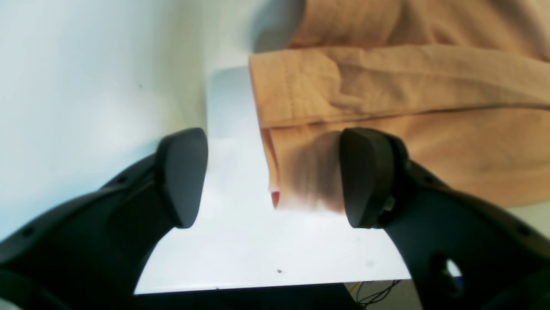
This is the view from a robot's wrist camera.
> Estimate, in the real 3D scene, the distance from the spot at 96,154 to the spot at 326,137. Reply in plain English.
Best guess: 4.5 in.
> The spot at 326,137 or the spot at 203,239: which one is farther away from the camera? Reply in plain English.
The spot at 203,239.
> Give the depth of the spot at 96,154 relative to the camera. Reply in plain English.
The depth is 4.6 in.
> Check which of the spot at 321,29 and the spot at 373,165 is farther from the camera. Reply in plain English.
The spot at 321,29, I'd say.
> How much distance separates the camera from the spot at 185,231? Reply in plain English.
Roughly 5.0 in.
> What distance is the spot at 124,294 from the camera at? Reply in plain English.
The camera is 2.6 in from the spot at 124,294.
